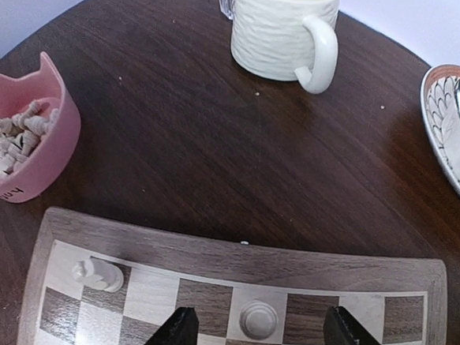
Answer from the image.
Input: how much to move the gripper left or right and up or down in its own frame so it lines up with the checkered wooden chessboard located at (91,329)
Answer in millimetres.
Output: It's 100 mm to the left and 43 mm down in the gripper's frame.
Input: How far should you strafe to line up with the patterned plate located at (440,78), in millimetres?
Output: Maybe 195 mm to the right.
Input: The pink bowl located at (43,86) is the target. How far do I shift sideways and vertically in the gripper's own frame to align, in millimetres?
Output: The sideways and vertical offset from the gripper's axis to the pink bowl located at (43,86) is 219 mm to the left and 93 mm up.
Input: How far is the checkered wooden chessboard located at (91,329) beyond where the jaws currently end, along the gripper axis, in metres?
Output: About 0.012 m.
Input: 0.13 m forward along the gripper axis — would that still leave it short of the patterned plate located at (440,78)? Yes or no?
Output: yes
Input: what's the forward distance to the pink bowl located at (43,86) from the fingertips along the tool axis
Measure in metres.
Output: 0.158 m more.
